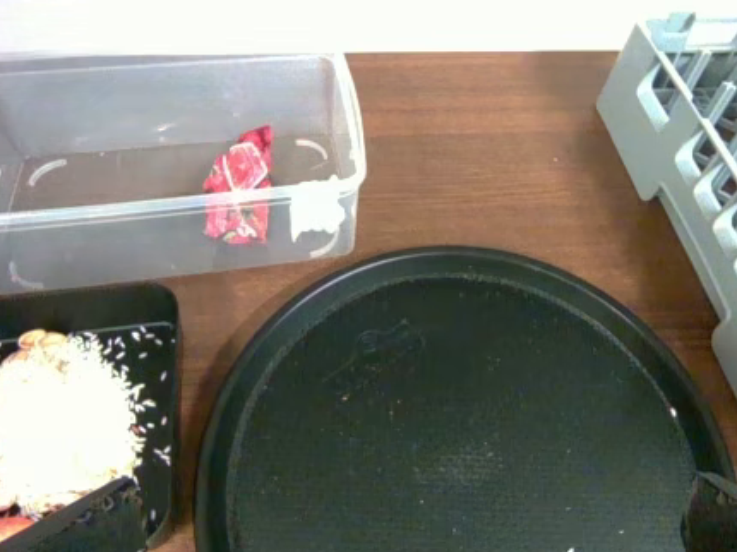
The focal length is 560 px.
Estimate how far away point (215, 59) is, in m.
0.481
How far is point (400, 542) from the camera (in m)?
0.357
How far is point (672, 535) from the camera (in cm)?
37.2
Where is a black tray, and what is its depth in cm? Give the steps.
Location: (461, 436)
Opposite edges: (208, 431), (717, 433)
Span in the image = sqrt((717 - 208)^2 + (433 - 431)^2) = 509 px
True span ≈ 35.8 cm
Depth = focal length * true span / span in the image = 560 * 35.8 / 509 = 39.4 cm
